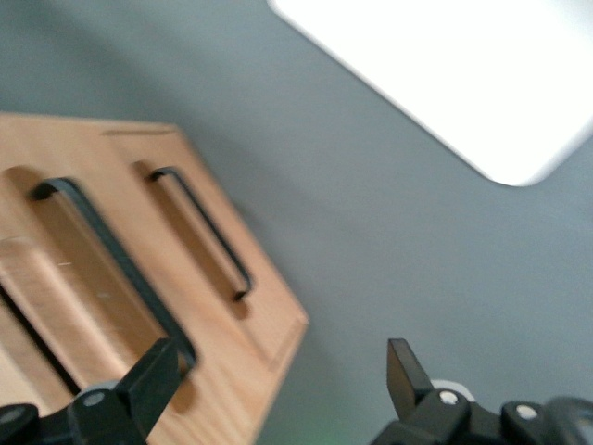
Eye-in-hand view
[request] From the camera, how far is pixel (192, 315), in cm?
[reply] 32.1
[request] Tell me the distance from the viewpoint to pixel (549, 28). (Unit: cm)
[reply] 37.5
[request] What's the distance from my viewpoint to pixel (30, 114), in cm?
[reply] 55.7
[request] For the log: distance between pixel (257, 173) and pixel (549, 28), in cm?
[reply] 37.1
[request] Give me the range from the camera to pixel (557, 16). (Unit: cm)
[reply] 37.1
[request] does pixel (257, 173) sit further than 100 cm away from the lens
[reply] No.
